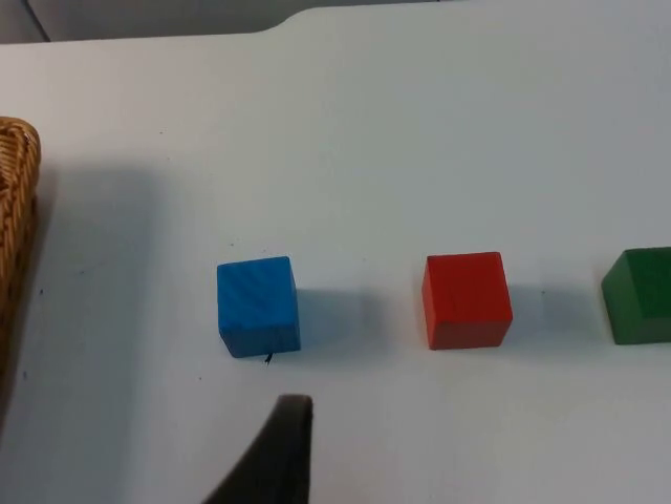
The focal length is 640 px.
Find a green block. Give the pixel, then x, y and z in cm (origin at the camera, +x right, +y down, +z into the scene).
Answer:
(640,295), at (18.6, 1.5, 39.3)

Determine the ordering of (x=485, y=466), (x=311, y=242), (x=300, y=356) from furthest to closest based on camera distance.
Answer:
(x=311, y=242) > (x=300, y=356) > (x=485, y=466)

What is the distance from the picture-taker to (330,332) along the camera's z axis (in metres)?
0.443

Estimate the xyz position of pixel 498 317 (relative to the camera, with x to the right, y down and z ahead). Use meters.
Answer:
(0.099, 0.029, 0.389)

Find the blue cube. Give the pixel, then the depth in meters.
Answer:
[258, 306], 0.401 meters

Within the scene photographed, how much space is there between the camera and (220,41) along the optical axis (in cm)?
58.0

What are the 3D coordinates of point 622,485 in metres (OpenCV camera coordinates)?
(0.172, 0.129, 0.386)

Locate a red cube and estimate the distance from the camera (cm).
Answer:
[467, 299], 39.6 cm

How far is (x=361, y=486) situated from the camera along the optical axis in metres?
0.394

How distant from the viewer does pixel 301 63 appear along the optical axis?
56.3cm

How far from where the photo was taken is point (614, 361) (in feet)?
1.389

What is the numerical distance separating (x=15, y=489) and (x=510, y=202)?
39.1cm

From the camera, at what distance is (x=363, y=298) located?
1.488ft

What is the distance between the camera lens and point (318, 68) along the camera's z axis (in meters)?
0.560

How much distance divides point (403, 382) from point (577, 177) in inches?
8.42

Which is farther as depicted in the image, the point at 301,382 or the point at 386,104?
the point at 386,104

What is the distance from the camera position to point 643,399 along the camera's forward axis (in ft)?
1.347

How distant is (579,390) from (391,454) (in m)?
0.128

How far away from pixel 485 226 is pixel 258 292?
18.2 centimetres

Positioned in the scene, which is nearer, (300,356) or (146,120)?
(300,356)
